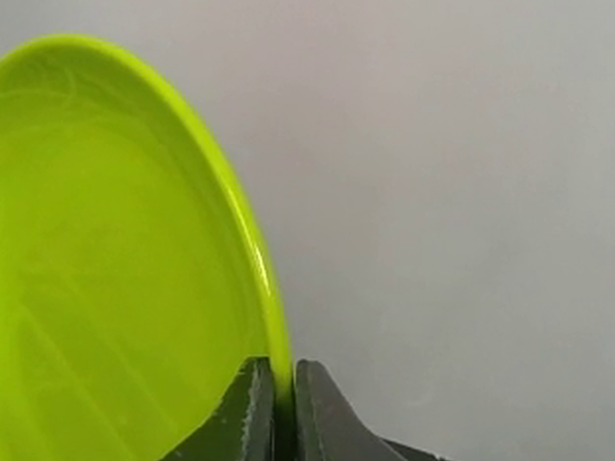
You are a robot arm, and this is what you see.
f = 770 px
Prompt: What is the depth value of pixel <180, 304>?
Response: Around 7.1in.

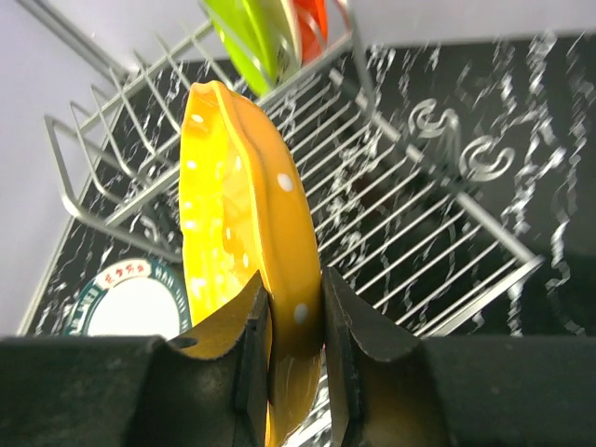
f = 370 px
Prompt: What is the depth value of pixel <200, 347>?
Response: Around 2.7in.

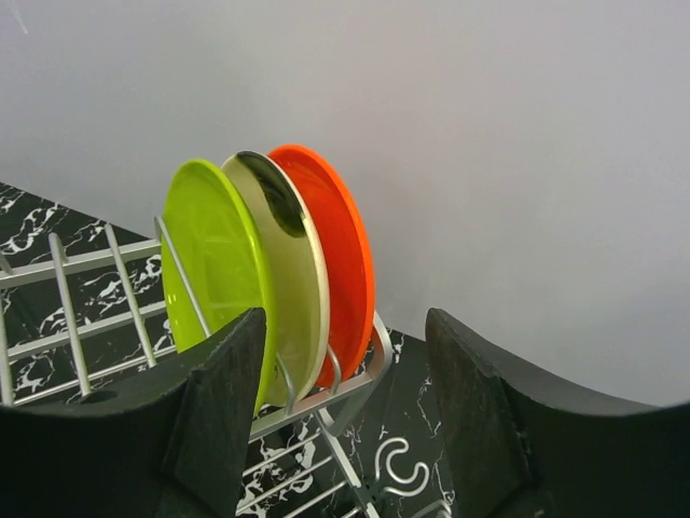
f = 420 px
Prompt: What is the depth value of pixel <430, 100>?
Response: Around 12.5in.

